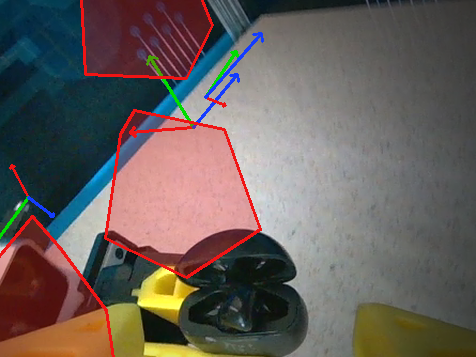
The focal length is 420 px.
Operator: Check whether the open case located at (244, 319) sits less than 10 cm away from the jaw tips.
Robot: yes
